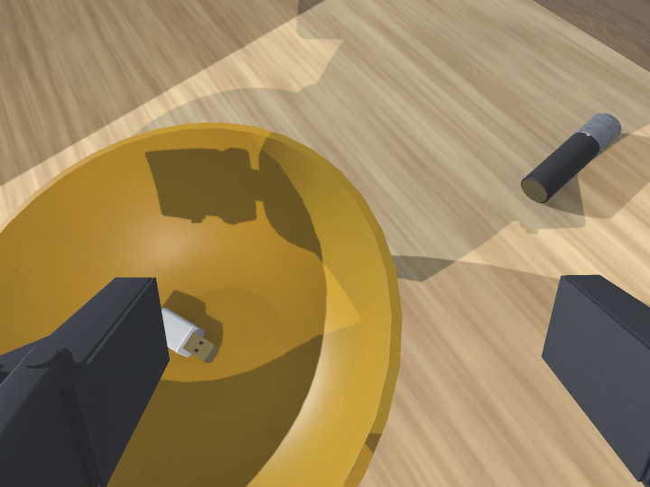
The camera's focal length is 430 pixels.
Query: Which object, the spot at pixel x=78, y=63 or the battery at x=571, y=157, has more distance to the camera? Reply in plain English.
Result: The spot at pixel x=78, y=63 lies farther out.
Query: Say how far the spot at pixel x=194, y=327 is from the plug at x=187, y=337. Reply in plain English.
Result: It comes to 5 mm.
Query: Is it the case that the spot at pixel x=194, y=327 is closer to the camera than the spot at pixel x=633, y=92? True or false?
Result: true
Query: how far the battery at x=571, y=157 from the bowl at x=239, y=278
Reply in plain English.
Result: It comes to 159 mm.
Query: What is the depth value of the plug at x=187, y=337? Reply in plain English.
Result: About 181 mm from the camera.
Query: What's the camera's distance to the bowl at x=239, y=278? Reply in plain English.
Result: It's 201 mm away.
